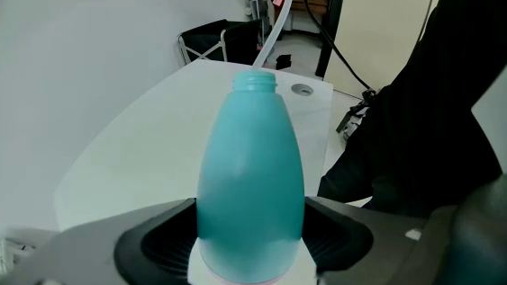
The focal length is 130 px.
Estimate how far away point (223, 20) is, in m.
1.261
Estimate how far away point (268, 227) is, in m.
0.060
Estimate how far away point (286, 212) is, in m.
0.062
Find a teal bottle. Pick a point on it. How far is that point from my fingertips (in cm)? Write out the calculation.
Where the fingertips would meet: pixel (258, 196), depth: about 11.0 cm
Teal bottle: pixel (250, 188), depth: about 6.1 cm
Ahead = object depth - fingertip depth = 6.1 - 11.0 = -4.9 cm
Right of the fingertips: about -0.7 cm
Down from the fingertips: about -2.8 cm
Straight-line distance = sqrt(ahead^2 + right^2 + down^2) = sqrt((-4.9)^2 + (-0.7)^2 + (-2.8)^2) = 5.7 cm
